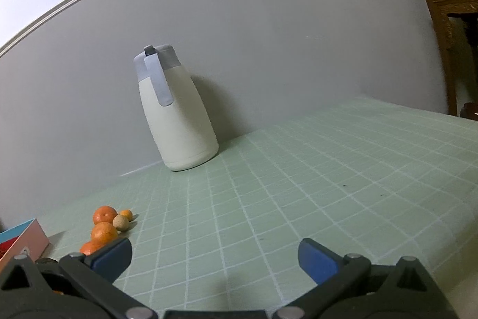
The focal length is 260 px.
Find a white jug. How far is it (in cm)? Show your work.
Pixel: (181, 127)
Opposite edges: (146, 116), (199, 95)
Size in the image = √((199 − 146)² + (116 − 95)²) = 57 px
Real size ≈ 12.4 cm
Distance from the camera = focal length × real size ÷ size in the image = 260 × 12.4 ÷ 57 = 56.6 cm
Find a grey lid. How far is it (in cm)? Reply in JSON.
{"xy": [167, 55], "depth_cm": 49.3}
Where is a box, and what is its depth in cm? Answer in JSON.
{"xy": [27, 238], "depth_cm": 38.4}
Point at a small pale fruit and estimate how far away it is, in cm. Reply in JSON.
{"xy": [121, 222], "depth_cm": 37.6}
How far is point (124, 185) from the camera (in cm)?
64.4
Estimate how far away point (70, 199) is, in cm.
71.1
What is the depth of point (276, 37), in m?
0.597
